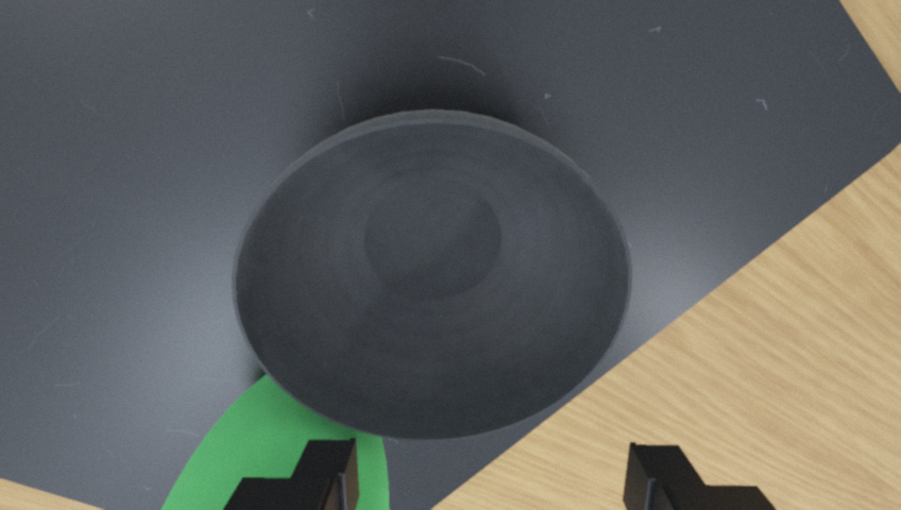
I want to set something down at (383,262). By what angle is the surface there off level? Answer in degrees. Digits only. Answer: 0
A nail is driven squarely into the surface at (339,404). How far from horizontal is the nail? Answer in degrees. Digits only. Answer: 6
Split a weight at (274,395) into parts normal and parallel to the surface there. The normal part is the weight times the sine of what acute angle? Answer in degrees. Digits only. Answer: 13
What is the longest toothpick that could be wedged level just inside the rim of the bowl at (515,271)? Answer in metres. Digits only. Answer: 0.117
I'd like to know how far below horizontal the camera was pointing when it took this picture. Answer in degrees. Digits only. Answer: 59
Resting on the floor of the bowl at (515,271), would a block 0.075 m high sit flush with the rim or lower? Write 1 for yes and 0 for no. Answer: 0
